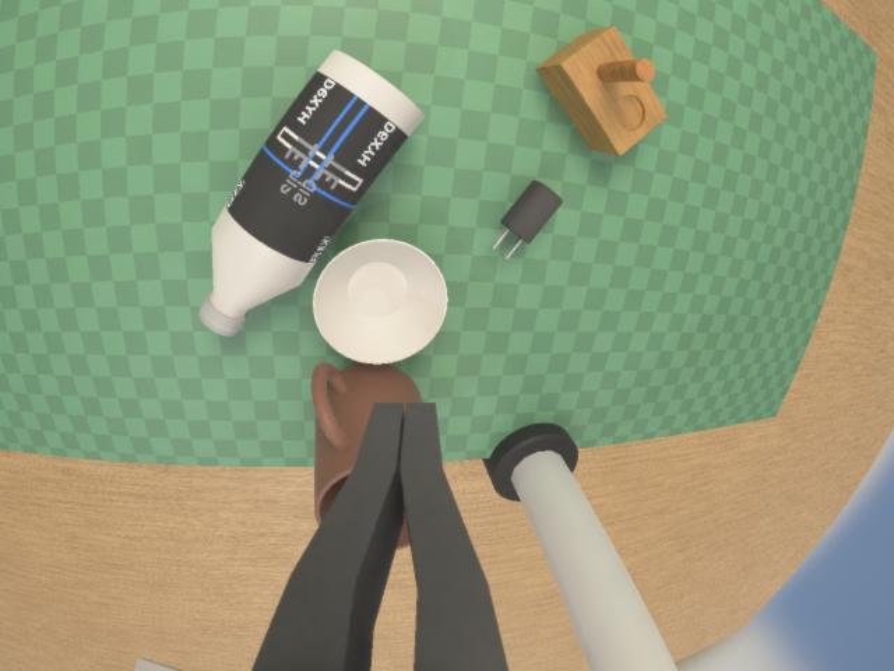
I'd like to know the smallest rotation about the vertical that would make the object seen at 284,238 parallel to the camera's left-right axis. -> approx. 51°
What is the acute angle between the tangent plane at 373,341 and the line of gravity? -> approx. 41°
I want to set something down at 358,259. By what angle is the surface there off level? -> approx. 48°
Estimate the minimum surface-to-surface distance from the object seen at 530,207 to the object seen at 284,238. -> approx. 9 centimetres
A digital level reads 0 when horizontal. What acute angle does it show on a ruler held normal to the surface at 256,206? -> approx. 62°
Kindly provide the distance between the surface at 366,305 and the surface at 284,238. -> approx. 10 centimetres
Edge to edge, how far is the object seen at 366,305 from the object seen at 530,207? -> approx. 4 centimetres
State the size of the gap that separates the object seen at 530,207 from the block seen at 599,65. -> approx. 5 centimetres
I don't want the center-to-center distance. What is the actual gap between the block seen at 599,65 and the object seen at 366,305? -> approx. 14 centimetres
